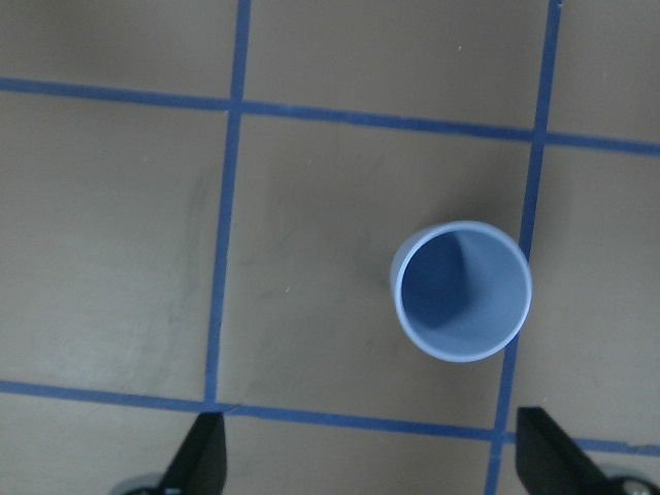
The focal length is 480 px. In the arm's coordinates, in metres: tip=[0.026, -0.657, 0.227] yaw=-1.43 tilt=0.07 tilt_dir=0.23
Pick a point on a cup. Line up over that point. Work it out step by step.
Cup: at (459, 273)
Going straight down, the gripper lands at: (350, 314)
Gap right in the picture ~ 0.086 m
Gap up in the picture ~ 0.031 m
Picture right, in the arm's axes = (cos(yaw), sin(yaw)) = (cos(-1.43), sin(-1.43)) = (0.140, -0.990)
Picture up, in the arm's axes = (-sin(yaw), cos(yaw)) = (0.990, 0.140)
Move = gap right * picture right + gap up * picture up = 0.086 * (0.140, -0.990) + 0.031 * (0.990, 0.140) = (0.043, -0.081) m
New position = tip + move = (0.026, -0.657) + (0.043, -0.081) = (0.069, -0.738) m
Distance to move = sqrt(0.043**2 + (-0.081)**2) = 0.092 m
Lined up already (within 0.02 m)? 0.092 >= 0.02, so no
